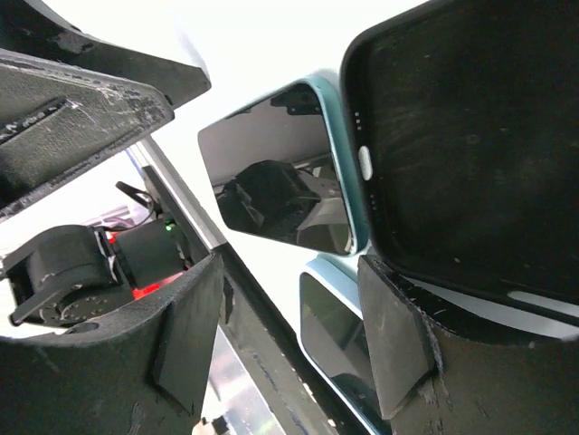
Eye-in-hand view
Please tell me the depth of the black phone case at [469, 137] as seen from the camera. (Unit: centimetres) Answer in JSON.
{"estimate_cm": 9.0}

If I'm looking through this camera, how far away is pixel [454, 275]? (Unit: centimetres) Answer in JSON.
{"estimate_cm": 11.1}

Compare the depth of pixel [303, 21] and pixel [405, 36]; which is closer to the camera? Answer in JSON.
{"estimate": "pixel [405, 36]"}

